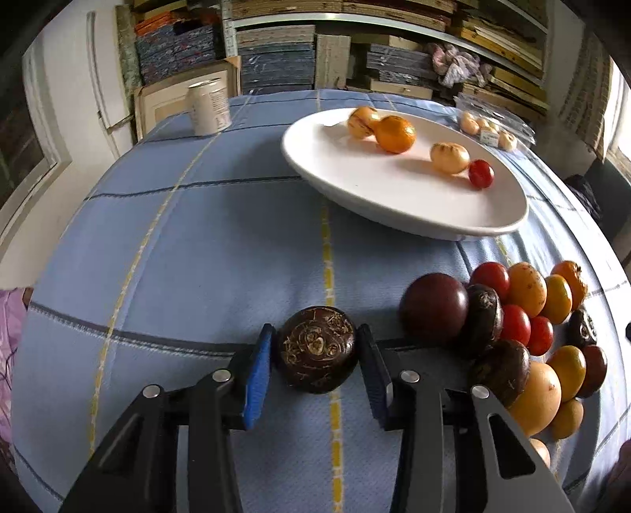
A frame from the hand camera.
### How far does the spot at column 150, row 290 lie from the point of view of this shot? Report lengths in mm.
It's 144 millimetres away.

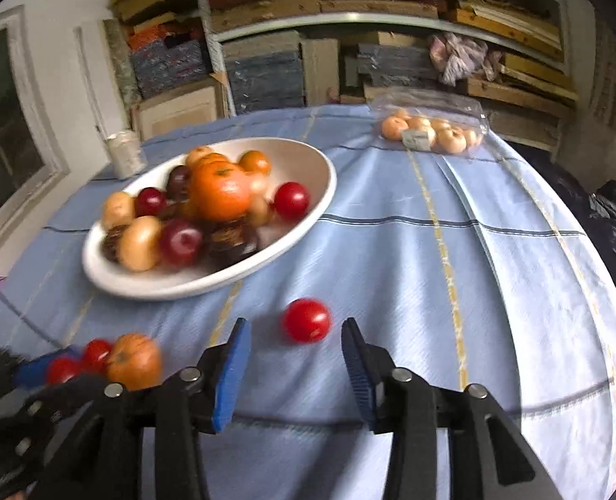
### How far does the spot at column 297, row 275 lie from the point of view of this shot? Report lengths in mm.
It's 184 millimetres away.

